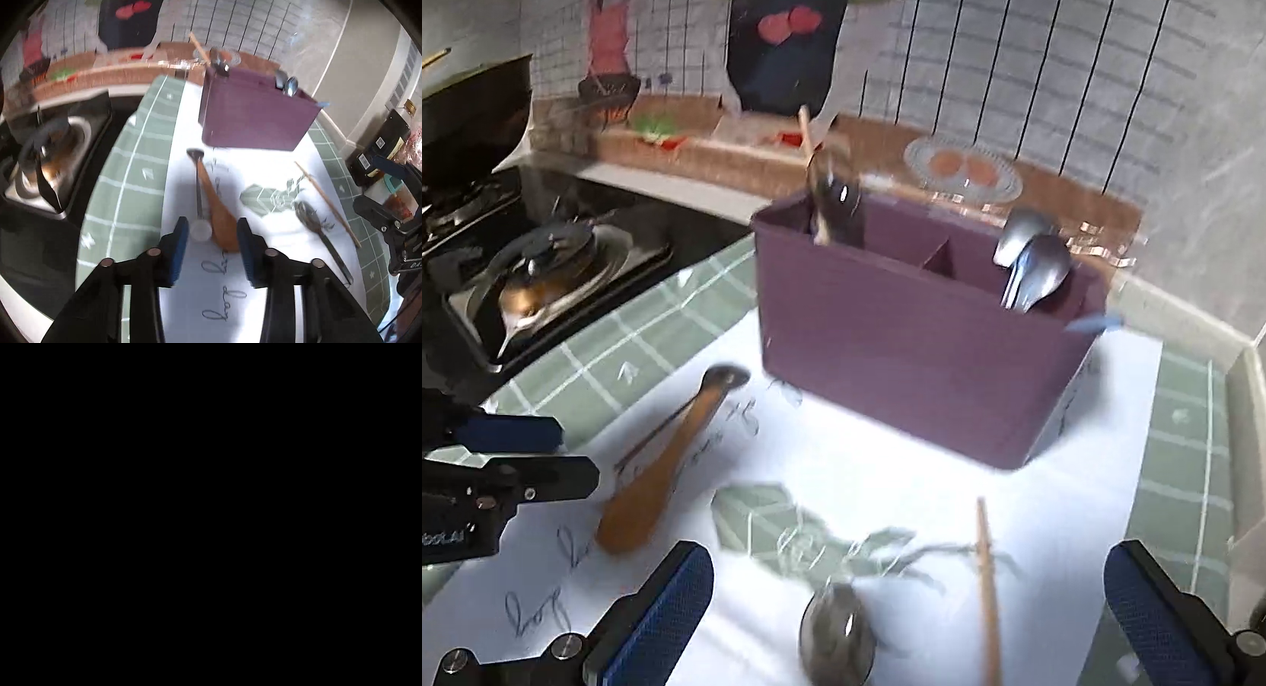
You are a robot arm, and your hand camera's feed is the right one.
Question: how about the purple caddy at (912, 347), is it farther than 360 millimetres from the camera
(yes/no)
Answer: No.

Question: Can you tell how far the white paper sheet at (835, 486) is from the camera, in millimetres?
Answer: I'd estimate 244 millimetres.

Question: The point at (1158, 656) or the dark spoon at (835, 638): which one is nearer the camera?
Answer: The point at (1158, 656) is the nearer one.

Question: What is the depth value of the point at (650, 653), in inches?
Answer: Its depth is about 2.7 inches.

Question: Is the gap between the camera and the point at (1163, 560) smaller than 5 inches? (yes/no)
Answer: No.

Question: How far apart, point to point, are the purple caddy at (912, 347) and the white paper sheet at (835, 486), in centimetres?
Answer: approx 8.5 centimetres

